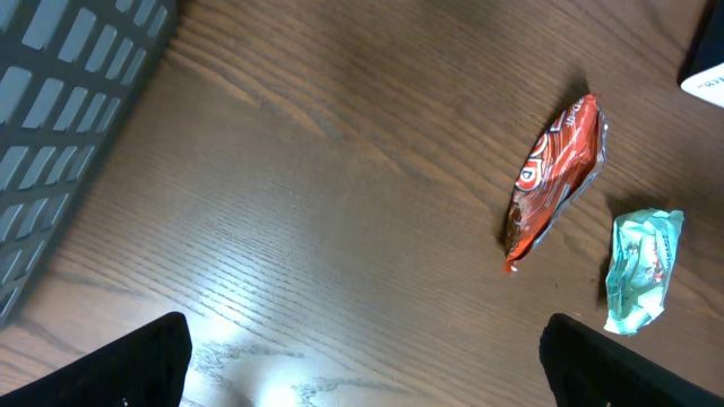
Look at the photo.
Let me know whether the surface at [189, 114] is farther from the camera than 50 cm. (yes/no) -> No.
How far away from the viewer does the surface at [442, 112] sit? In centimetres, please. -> About 32.1 cm.
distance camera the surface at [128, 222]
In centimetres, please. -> About 29.9 cm.
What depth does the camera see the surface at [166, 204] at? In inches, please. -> About 11.8 in.
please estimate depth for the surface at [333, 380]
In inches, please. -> About 13.0 in.
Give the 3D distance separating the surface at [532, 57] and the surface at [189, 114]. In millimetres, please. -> About 300 mm.
